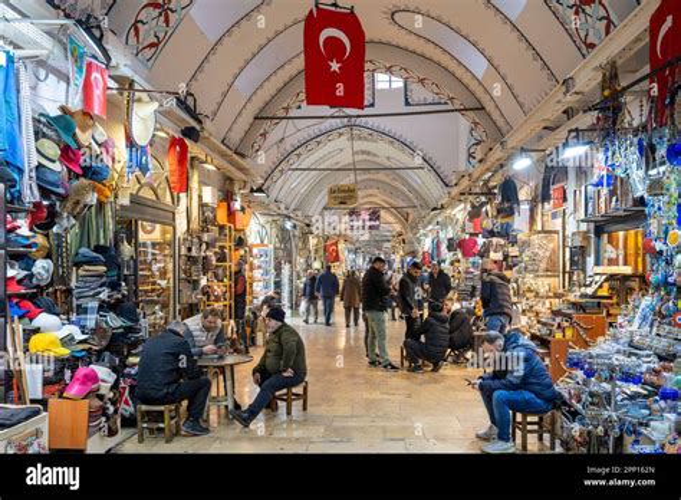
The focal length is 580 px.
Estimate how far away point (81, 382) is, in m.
3.988
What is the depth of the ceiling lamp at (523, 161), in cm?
798.4
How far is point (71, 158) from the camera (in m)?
4.348
